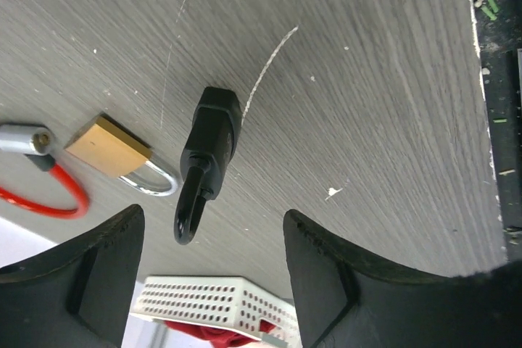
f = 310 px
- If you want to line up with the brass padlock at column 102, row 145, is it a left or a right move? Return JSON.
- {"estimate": "left"}
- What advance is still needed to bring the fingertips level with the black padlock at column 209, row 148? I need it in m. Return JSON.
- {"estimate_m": 0.036}
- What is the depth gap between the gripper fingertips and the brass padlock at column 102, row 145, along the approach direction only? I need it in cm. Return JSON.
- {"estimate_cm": 9.3}
